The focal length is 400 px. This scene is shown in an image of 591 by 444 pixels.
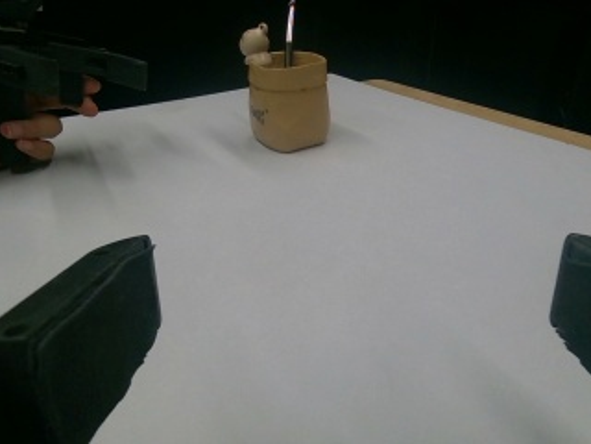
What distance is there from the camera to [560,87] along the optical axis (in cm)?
132.3

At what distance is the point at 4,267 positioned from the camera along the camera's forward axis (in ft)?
0.813

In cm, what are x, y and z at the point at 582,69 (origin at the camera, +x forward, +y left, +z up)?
(124.8, -93.6, 49.7)

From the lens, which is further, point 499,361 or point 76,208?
point 76,208

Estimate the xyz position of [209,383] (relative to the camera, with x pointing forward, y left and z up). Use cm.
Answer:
(17.0, 3.6, -6.8)

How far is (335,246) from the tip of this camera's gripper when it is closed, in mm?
139

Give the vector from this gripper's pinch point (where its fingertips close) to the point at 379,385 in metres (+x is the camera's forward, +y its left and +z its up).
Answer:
(0.052, -0.020, -0.061)

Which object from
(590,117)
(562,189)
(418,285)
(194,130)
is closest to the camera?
(418,285)

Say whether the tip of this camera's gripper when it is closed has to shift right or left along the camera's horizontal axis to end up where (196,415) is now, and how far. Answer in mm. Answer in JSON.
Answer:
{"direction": "left", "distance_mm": 53}

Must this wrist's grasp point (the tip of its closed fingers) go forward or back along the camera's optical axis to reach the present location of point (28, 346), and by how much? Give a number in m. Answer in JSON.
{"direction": "back", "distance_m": 0.056}

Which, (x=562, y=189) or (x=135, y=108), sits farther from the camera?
(x=135, y=108)

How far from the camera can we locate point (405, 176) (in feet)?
1.074

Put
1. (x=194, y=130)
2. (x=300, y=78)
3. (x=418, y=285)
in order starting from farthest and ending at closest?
1. (x=194, y=130)
2. (x=300, y=78)
3. (x=418, y=285)

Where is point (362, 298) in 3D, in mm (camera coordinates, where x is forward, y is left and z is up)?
(209, -36, -40)

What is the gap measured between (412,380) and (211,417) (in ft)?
0.270

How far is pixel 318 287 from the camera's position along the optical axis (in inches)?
8.58

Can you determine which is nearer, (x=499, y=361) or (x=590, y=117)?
(x=499, y=361)

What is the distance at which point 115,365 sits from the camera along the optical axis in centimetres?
7.4

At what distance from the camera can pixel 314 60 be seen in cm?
37.9

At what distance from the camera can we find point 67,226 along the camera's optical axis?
0.285m

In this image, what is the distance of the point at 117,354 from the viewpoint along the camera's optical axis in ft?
0.244

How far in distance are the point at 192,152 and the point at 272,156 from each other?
0.261ft

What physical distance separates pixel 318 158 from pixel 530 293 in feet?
0.706

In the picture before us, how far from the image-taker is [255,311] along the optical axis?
204 mm

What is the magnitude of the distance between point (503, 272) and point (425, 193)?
0.099 m

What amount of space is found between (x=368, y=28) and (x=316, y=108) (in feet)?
3.747

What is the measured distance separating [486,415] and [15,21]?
1.379 ft
